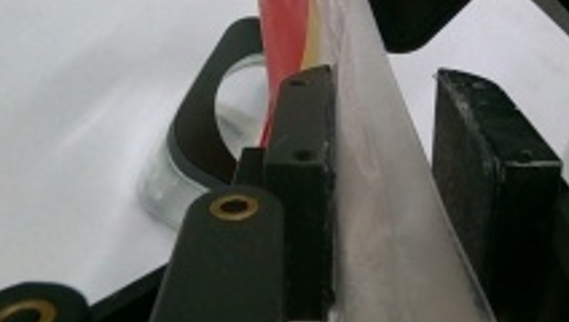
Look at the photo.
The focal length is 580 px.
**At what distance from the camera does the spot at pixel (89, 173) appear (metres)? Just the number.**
0.276

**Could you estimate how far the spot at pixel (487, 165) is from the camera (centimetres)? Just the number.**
7.9

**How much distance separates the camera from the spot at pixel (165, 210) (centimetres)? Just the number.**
26.9

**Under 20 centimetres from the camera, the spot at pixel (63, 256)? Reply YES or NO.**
NO

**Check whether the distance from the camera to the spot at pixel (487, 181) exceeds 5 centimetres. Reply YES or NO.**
YES

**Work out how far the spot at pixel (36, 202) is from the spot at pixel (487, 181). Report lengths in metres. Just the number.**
0.230

